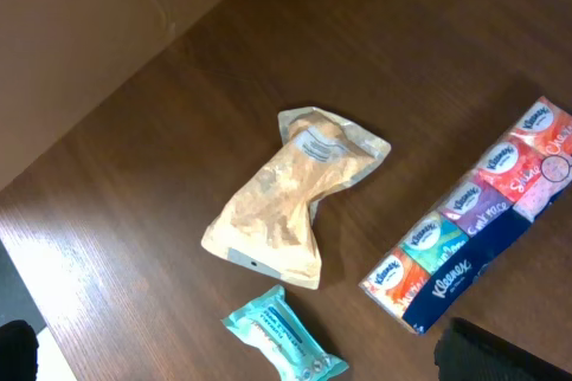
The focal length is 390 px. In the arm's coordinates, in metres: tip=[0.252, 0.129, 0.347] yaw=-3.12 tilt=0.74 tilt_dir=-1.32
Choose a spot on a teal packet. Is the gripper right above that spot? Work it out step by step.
Teal packet: pixel (265, 324)
Where the gripper would land: (314, 317)
Error right in the picture ≈ -0.049 m
Error up in the picture ≈ -0.007 m
Picture right, in the arm's axes = (cos(yaw), sin(yaw)) = (cos(-3.12), sin(-3.12)) = (-1.000, -0.022)
Picture up, in the arm's axes = (-sin(yaw), cos(yaw)) = (0.022, -1.000)
Move = error right * picture right + error up * picture up = -0.049 * (-1.000, -0.022) + (-0.007) * (0.022, -1.000) = (0.049, 0.008) m
Goal = tip + move = (0.252, 0.129) + (0.049, 0.008) = (0.301, 0.137) m
Length of the move = sqrt(0.049^2 + 0.008^2) = 0.050 m
Lined up (within 0.02 m)? 0.050 >= 0.02, so no
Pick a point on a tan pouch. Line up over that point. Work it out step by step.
Tan pouch: pixel (257, 236)
Where the gripper would land: (314, 317)
Error right in the picture ≈ -0.062 m
Error up in the picture ≈ 0.091 m
Picture right, in the arm's axes = (cos(yaw), sin(yaw)) = (cos(-3.12), sin(-3.12)) = (-1.000, -0.022)
Picture up, in the arm's axes = (-sin(yaw), cos(yaw)) = (0.022, -1.000)
Move = error right * picture right + error up * picture up = -0.062 * (-1.000, -0.022) + 0.091 * (0.022, -1.000) = (0.064, -0.090) m
Goal = tip + move = (0.252, 0.129) + (0.064, -0.090) = (0.316, 0.039) m
Length of the move = sqrt(0.064^2 + (-0.090)^2) = 0.110 m
Lined up before the move (within 0.02 m)? 0.110 >= 0.02, so no
